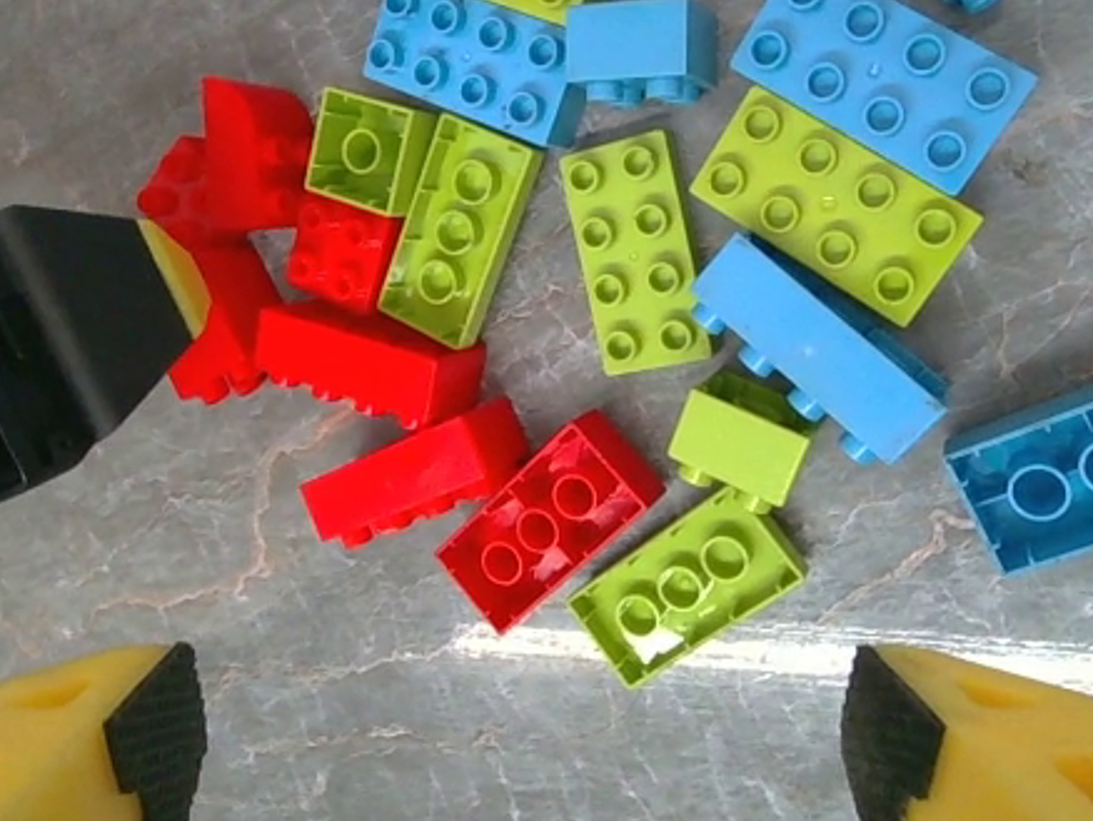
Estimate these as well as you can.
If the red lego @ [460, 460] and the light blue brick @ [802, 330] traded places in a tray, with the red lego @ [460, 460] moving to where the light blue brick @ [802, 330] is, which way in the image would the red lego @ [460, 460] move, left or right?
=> right
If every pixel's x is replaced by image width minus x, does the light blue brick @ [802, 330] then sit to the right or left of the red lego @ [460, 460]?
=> left
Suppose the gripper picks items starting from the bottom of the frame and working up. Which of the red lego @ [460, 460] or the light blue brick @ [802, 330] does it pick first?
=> the red lego
